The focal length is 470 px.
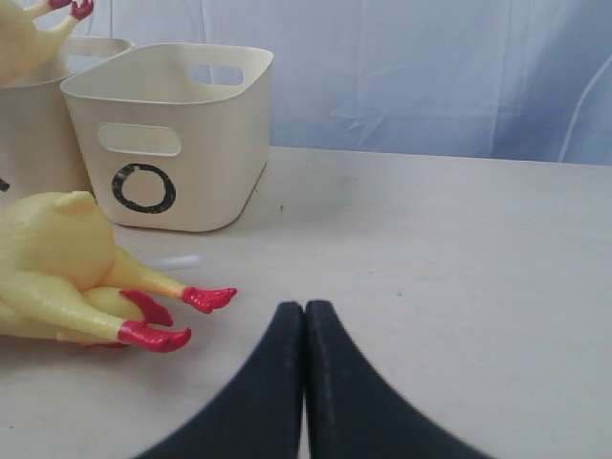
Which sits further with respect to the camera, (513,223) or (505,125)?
(505,125)

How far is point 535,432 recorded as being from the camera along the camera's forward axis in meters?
0.311

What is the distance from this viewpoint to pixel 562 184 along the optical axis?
0.623 m

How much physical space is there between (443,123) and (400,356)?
0.515 metres

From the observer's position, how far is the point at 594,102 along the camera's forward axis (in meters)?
0.737

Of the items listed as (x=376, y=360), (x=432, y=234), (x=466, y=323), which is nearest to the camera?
(x=376, y=360)

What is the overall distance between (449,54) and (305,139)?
0.270 meters

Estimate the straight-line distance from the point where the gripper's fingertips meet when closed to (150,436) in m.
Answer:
0.234

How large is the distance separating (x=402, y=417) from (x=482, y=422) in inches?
11.45

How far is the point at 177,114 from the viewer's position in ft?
1.362

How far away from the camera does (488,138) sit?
78.8cm

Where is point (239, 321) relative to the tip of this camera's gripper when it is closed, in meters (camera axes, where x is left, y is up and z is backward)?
(0.053, -0.060, -0.269)

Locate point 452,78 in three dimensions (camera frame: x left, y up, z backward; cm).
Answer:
(-23.2, 20.5, -74.1)

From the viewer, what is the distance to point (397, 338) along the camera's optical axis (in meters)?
0.379

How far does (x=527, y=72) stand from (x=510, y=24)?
0.262 feet

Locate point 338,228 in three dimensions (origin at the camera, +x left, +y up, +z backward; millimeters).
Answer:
(-37, -20, -516)

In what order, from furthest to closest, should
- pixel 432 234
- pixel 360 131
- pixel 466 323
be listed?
pixel 360 131
pixel 432 234
pixel 466 323

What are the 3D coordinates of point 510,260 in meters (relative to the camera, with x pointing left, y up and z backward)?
(-0.205, -0.051, -0.472)

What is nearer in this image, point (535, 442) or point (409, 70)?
point (535, 442)

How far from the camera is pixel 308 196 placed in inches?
22.66

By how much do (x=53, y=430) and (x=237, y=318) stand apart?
146 mm

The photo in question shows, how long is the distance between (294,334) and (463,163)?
62.4 centimetres

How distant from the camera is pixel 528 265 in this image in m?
0.467

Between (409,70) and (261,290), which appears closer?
(261,290)

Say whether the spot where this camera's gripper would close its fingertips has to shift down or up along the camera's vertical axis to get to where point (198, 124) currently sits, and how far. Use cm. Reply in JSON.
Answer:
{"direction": "up", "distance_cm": 10.8}

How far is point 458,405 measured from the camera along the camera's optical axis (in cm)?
32.6

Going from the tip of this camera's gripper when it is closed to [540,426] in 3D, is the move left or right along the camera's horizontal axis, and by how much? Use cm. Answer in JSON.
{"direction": "right", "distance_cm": 15.7}
